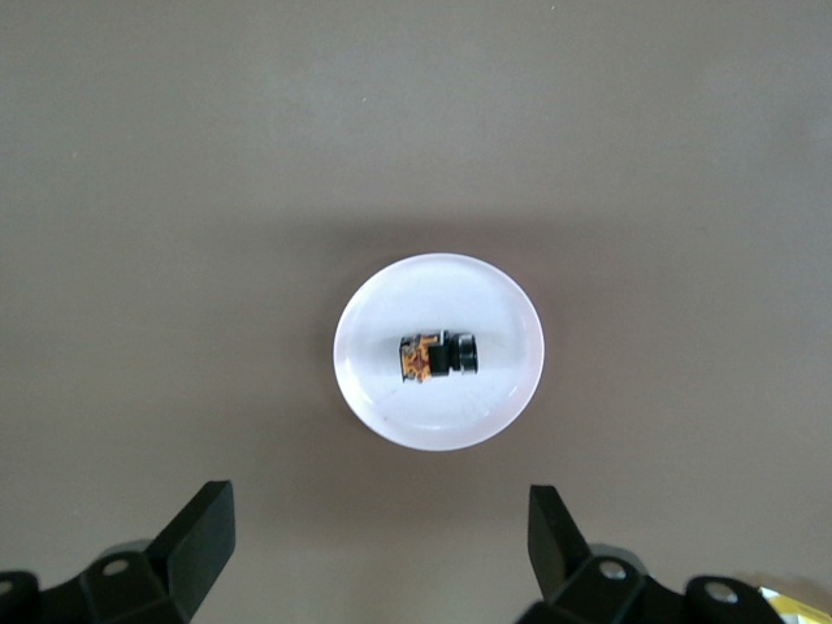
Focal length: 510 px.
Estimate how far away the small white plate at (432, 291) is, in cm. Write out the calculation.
Actual span: about 18.6 cm
Edge pixels: (334, 352), (544, 352)
Span in the image = 544 - 334 = 210 px
Depth = focal length * actual span / span in the image = 510 * 18.6 / 210 = 45.2 cm
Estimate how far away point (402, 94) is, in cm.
39.8
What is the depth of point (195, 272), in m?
0.43
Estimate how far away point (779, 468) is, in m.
0.50
